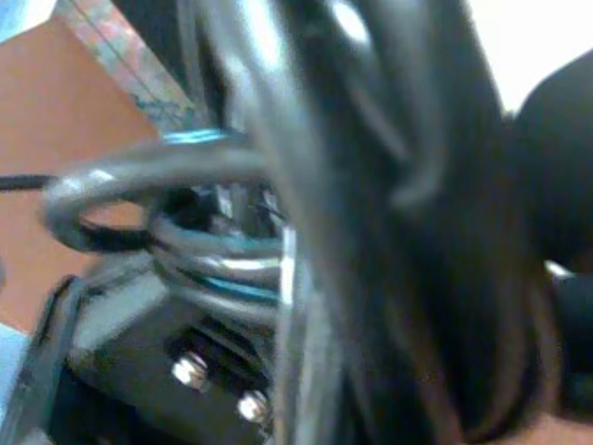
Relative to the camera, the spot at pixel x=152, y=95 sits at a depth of 116 cm.
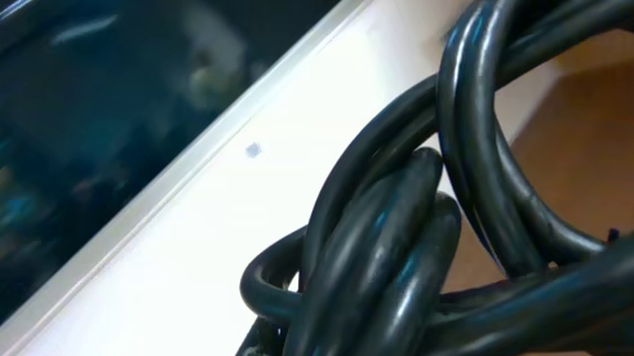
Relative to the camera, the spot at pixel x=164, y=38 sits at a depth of 57 cm.
